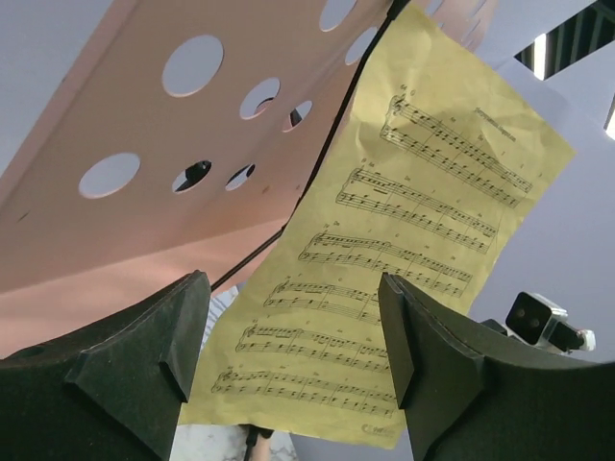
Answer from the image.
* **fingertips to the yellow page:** 5.3 in.
